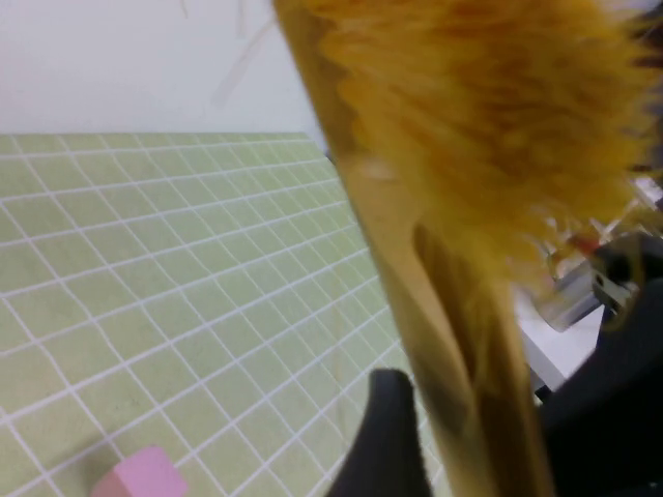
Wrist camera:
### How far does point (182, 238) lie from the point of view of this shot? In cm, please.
About 58.9cm

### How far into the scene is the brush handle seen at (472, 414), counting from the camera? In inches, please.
About 4.2in

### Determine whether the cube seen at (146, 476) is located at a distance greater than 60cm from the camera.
No

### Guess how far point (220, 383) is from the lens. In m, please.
About 0.496m

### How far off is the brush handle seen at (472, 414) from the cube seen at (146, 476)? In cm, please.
About 30.1cm

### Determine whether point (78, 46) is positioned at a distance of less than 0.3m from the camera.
No

